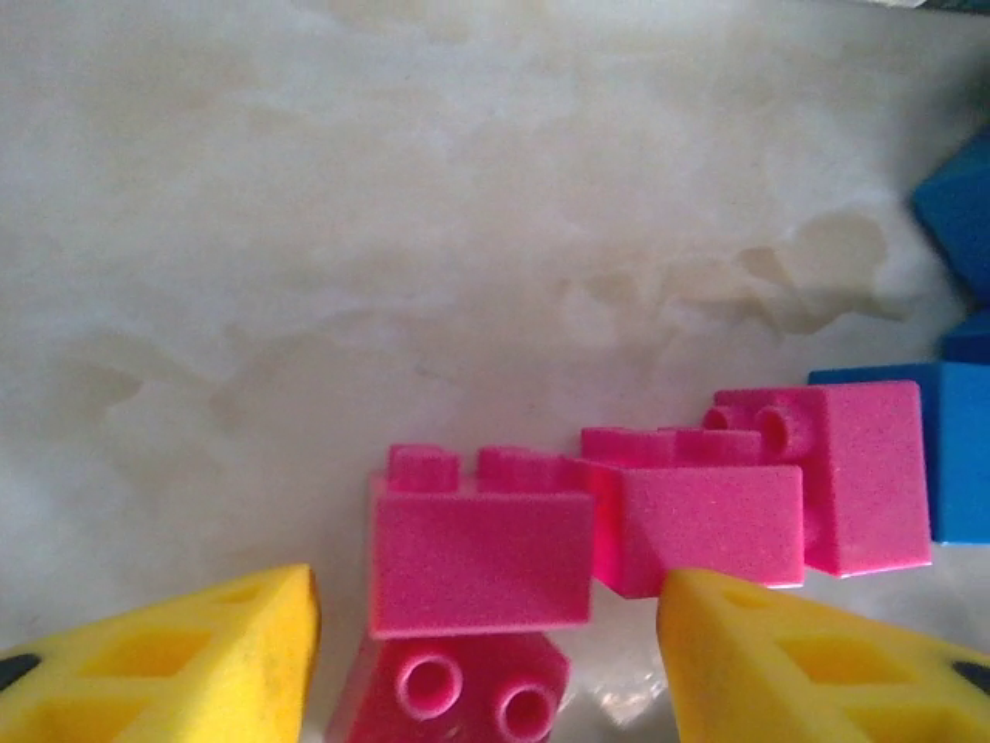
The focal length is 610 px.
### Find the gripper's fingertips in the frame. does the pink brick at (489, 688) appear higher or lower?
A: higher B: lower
B

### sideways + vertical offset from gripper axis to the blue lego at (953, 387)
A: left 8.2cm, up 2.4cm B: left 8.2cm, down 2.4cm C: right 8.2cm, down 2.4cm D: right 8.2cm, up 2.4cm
D

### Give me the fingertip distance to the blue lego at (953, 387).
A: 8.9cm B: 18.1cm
A

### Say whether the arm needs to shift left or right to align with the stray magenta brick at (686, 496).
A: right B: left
A

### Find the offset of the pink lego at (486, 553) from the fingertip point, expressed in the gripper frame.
left 0.1cm, up 1.4cm, back 0.6cm

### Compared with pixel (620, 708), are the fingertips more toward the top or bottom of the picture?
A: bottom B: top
B

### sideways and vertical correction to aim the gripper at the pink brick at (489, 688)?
left 0.0cm, down 0.8cm

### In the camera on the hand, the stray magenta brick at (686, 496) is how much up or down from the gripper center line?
up 1.5cm

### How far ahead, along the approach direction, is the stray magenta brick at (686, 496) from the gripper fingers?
0.6cm

